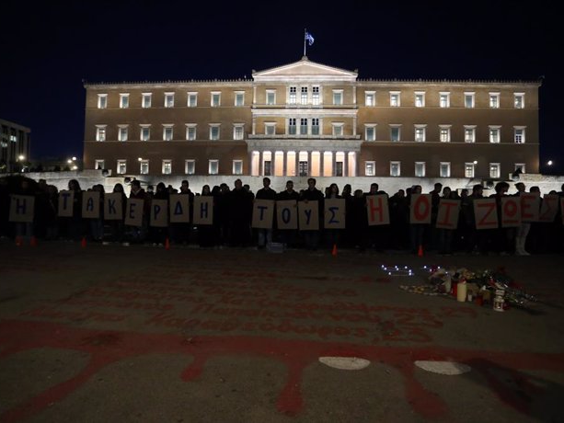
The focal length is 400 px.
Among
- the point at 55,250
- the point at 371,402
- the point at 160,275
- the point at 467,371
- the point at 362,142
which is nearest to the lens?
the point at 371,402

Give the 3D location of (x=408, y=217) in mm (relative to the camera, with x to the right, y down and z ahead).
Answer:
(3652, 170, 11541)

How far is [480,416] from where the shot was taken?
2.74 metres

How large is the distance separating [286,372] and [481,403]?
1.50m

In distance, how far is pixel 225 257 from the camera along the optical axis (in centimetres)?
1010

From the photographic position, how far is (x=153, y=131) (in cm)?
5543

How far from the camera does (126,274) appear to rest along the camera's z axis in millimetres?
7492

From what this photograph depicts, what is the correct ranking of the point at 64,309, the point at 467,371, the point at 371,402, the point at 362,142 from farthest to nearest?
the point at 362,142, the point at 64,309, the point at 467,371, the point at 371,402

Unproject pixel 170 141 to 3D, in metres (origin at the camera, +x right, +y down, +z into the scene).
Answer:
(-15.07, -9.54, 54.86)

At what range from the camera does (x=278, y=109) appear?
5264cm

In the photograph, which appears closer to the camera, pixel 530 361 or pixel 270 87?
pixel 530 361

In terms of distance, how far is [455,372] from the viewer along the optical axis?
3409 millimetres

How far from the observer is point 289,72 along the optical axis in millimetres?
52801

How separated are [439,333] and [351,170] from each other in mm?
47698

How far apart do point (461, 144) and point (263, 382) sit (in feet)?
180

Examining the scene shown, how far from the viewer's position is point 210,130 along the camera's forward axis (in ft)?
178

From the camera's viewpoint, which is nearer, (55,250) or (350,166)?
(55,250)

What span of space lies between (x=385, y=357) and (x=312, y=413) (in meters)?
1.24

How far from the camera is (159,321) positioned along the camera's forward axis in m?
4.76

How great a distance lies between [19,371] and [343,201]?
9.20 meters

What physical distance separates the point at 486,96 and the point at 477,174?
1040 centimetres

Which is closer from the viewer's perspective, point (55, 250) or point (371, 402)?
point (371, 402)

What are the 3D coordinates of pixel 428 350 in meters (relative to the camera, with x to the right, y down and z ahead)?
(1.43, 1.37, 3.93)
